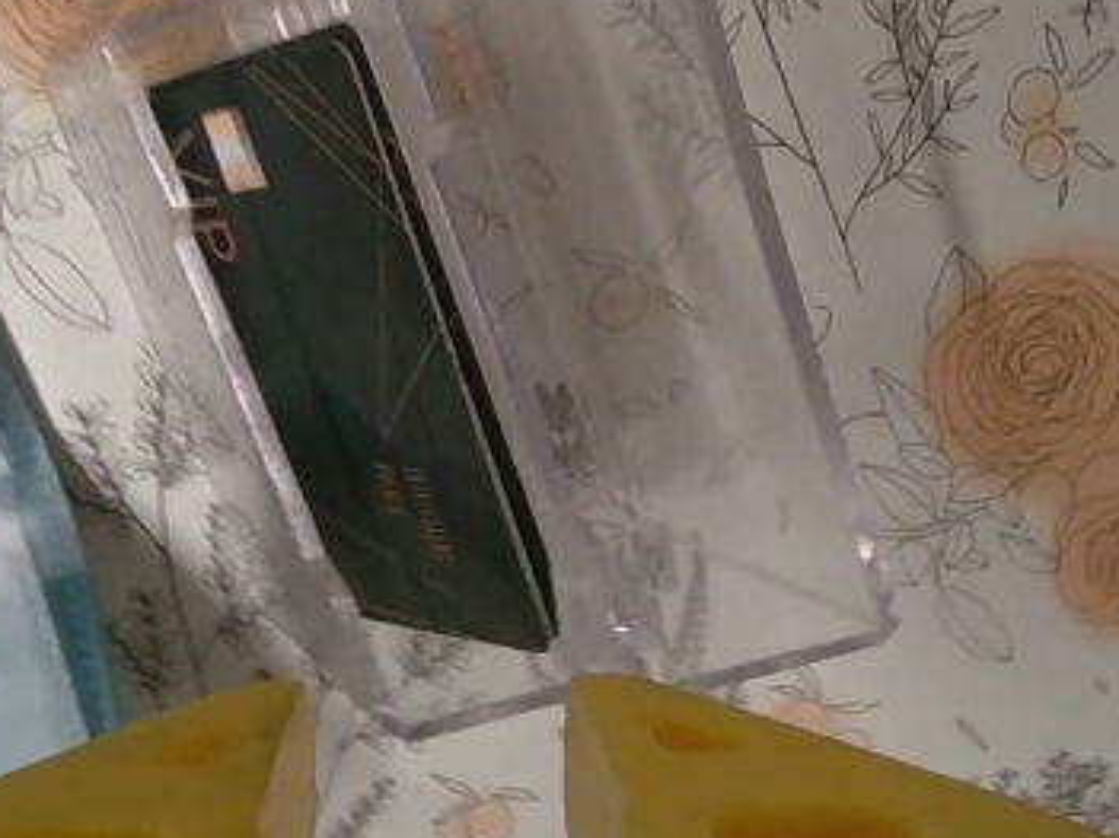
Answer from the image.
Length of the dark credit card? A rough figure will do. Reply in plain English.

That's around 85 mm.

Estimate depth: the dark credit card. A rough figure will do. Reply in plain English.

The depth is 160 mm.

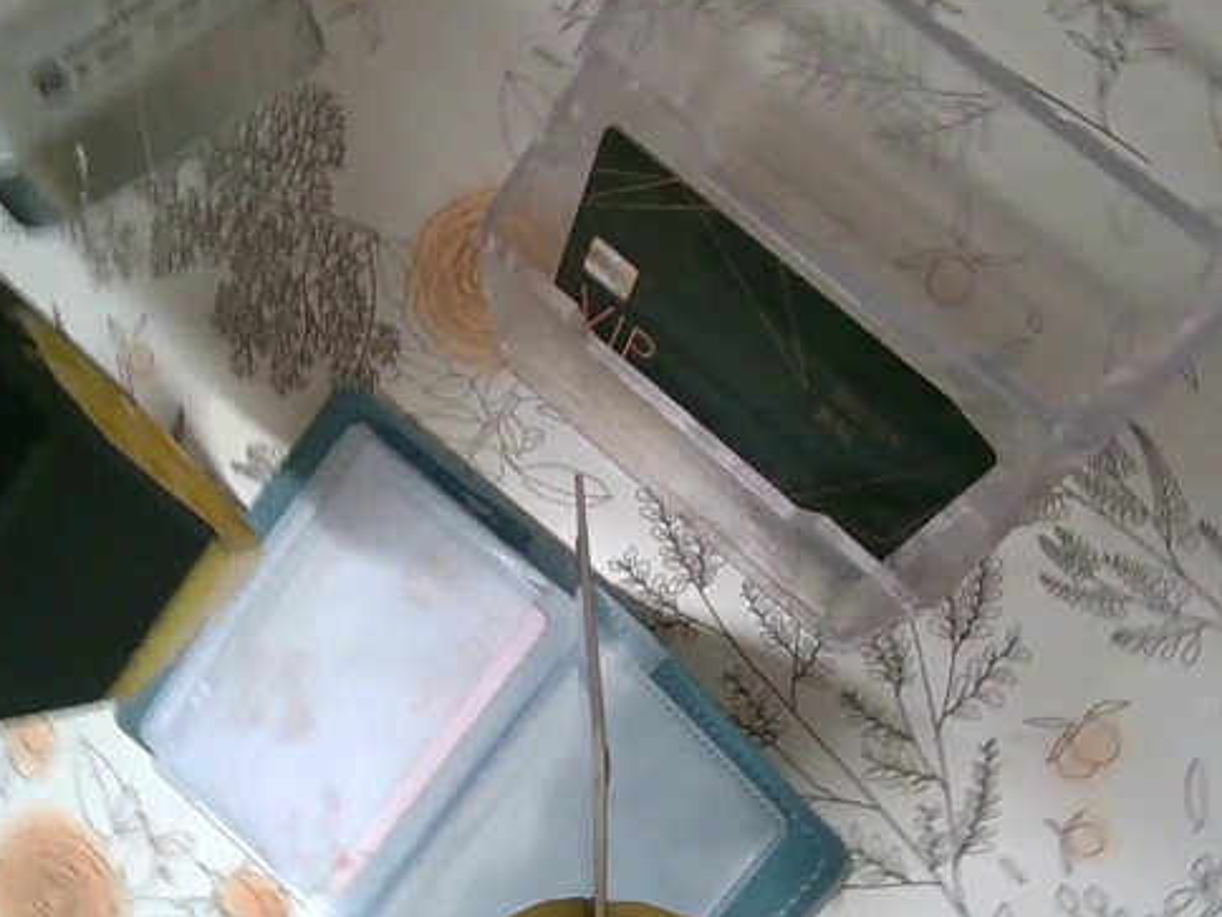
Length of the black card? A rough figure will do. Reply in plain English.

That's around 82 mm.

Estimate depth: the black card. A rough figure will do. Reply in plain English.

The depth is 168 mm.

